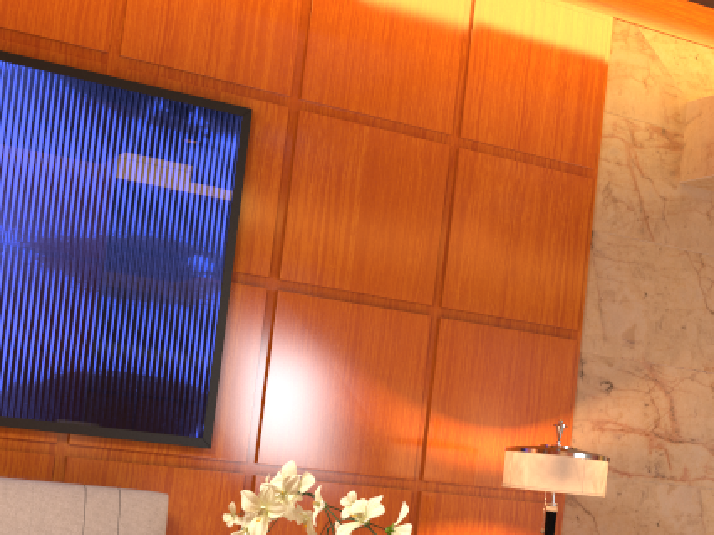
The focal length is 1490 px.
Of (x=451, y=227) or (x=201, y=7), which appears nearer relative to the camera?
(x=201, y=7)

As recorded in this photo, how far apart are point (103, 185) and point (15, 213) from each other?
365 millimetres

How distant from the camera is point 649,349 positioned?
7364 millimetres

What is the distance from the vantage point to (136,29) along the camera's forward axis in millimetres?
6347

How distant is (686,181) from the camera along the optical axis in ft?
24.5

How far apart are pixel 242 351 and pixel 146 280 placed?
516 mm

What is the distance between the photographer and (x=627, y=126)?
741 cm

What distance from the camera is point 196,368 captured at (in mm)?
6280

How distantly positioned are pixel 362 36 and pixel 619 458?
2395 mm

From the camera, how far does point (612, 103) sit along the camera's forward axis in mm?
7381

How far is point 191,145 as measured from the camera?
250 inches

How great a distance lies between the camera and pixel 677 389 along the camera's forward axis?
742 cm

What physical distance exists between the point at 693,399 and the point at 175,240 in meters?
2.83

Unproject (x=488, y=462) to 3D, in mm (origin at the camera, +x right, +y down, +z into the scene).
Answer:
(611, 907, 6879)

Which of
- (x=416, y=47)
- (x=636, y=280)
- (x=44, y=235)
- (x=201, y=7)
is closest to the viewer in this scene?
(x=44, y=235)

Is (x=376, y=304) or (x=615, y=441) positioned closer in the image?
(x=376, y=304)

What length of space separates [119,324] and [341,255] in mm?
1049

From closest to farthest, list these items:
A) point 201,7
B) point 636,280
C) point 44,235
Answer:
point 44,235, point 201,7, point 636,280

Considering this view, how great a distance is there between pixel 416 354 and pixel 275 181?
3.30 ft

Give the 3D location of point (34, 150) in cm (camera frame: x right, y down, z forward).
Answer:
(-126, -46, 608)

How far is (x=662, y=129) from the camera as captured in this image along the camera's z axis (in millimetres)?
7499

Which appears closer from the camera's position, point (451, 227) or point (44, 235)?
point (44, 235)

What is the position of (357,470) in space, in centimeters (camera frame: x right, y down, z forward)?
(0, 90, 660)
